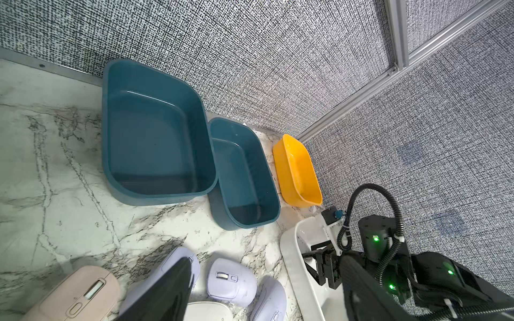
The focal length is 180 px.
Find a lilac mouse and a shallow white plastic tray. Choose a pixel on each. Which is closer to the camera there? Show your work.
Lilac mouse: at (270, 306), depth ~ 33.1 cm
Shallow white plastic tray: at (313, 304), depth ~ 38.1 cm
Comparison: 33.1 < 38.1
Answer: lilac mouse
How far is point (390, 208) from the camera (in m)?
0.656
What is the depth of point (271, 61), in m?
0.465
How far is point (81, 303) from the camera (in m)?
0.180
